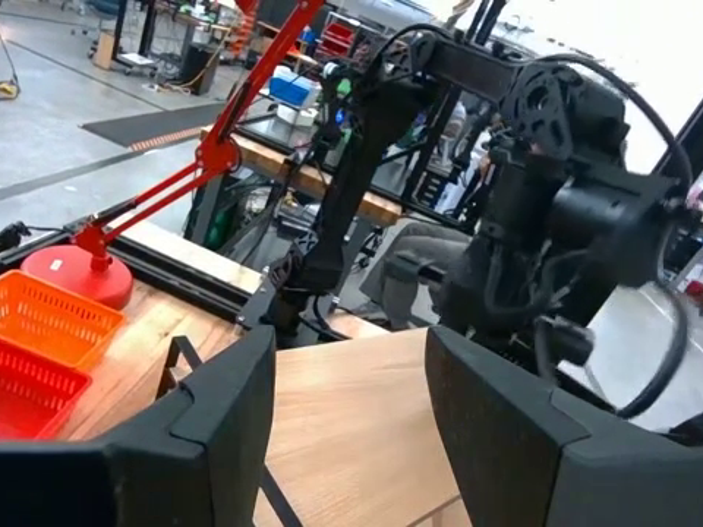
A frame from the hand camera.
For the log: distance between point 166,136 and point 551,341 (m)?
4.27 metres
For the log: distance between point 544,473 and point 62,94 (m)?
4.96 metres
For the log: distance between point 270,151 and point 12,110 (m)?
2.82 metres
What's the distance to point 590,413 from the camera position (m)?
0.07 metres
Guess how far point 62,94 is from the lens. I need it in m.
4.00 metres
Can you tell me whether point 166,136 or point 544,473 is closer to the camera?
point 544,473
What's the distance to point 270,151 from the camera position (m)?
1.76 metres
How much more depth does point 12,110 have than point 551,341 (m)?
2.97 metres
